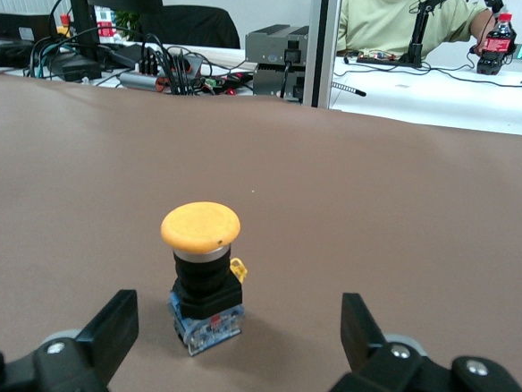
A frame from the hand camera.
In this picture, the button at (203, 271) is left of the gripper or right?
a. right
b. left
b
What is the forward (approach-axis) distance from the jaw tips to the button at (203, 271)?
0.2 inches.
